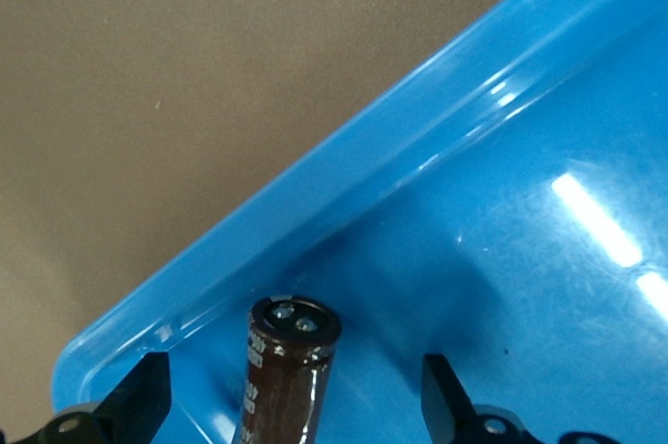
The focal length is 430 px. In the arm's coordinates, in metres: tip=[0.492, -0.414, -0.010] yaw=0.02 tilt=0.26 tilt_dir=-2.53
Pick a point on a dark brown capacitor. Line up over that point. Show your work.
Dark brown capacitor: pixel (285, 399)
Spot straight below the gripper: (296, 377)
Offset right in the picture ≈ 0.006 m (as if seen from straight overhead; perspective puts the point's pixel left of the landing spot)
Offset up in the picture ≈ 0.014 m (as if seen from straight overhead; perspective puts the point's pixel below the landing spot)
Picture right, in the arm's axes = (cos(yaw), sin(yaw)) = (cos(0.02), sin(0.02)) = (1.000, 0.020)
Picture up, in the arm's axes = (-sin(yaw), cos(yaw)) = (-0.020, 1.000)
Move = offset right · picture right + offset up · picture up = 0.006 · (1.000, 0.020) + 0.014 · (-0.020, 1.000) = (0.006, 0.014) m
New position = tip + move = (0.492, -0.414) + (0.006, 0.014) = (0.498, -0.400) m
Length of the move = √(0.006² + 0.014²) = 0.015 m
Lined up already (within 0.02 m)? 0.015 < 0.02, so yes
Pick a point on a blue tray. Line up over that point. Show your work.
Blue tray: pixel (409, 157)
Spot straight below the gripper: (296, 377)
Offset right in the picture ≈ 0.042 m
Offset up in the picture ≈ 0.087 m
Picture right, in the arm's axes = (cos(yaw), sin(yaw)) = (cos(0.02), sin(0.02)) = (1.000, 0.020)
Picture up, in the arm's axes = (-sin(yaw), cos(yaw)) = (-0.020, 1.000)
Move = offset right · picture right + offset up · picture up = 0.042 · (1.000, 0.020) + 0.087 · (-0.020, 1.000) = (0.040, 0.088) m
New position = tip + move = (0.492, -0.414) + (0.040, 0.088) = (0.532, -0.326) m
Length of the move = √(0.040² + 0.088²) = 0.097 m
Lined up already (within 0.02 m)? 0.097 ≥ 0.02, so no
